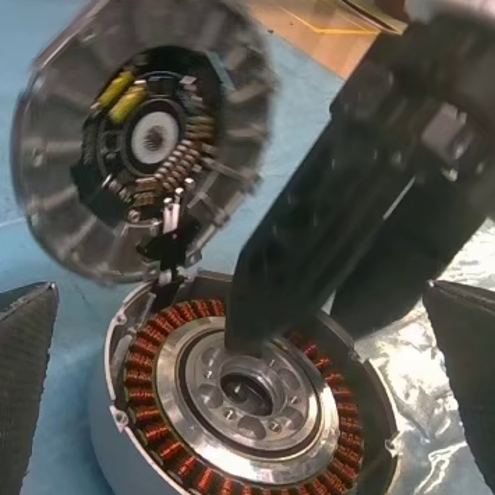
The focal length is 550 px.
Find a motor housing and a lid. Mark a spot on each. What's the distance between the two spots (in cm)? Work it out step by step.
Motor housing: at (152, 465), depth ≈ 13.3 cm
Lid: at (137, 144), depth ≈ 15.9 cm
Difference in the image plane ≈ 8.3 cm
Depth difference = 15.9 − 13.3 = 2.6 cm
Total distance = √(difference in the image plane² + depth difference²) = √(8.3² + 2.6²) = 8.7 cm
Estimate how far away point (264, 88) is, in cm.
18.0
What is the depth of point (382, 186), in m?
0.140
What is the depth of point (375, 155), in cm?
13.8
